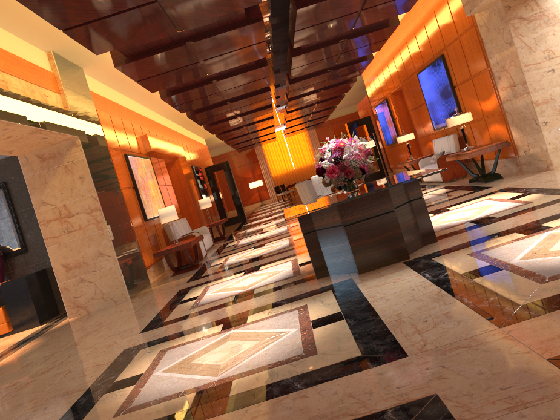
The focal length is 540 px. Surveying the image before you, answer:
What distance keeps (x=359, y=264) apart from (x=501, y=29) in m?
5.33

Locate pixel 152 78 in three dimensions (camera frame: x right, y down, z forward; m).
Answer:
(-2.05, -2.11, 8.47)

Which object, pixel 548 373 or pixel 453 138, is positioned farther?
pixel 453 138

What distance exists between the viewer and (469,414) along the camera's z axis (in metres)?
2.15

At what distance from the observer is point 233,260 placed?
9.58m

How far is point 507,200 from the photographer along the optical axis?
22.3 feet

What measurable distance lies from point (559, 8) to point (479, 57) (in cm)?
152

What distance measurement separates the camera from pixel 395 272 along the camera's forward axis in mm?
4890

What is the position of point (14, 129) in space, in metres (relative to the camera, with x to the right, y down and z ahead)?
(-3.37, -1.02, 6.72)

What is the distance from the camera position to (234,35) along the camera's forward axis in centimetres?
754

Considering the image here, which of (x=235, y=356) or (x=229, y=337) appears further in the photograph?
(x=229, y=337)

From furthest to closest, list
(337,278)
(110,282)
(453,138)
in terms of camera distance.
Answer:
(453,138) > (110,282) > (337,278)

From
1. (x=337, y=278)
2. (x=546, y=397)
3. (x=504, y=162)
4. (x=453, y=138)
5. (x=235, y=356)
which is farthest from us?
(x=453, y=138)

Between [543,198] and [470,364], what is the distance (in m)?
4.27

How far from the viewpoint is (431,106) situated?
41.3ft

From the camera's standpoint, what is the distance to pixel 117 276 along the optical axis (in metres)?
8.62

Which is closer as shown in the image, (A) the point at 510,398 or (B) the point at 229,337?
(A) the point at 510,398

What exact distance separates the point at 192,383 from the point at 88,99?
728 cm

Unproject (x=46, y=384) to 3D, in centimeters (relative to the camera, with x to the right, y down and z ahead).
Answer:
(-206, 154, 481)

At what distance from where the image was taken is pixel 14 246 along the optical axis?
9.63 m

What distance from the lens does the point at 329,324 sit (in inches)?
155

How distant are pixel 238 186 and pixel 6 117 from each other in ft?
87.3

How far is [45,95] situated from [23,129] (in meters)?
1.17
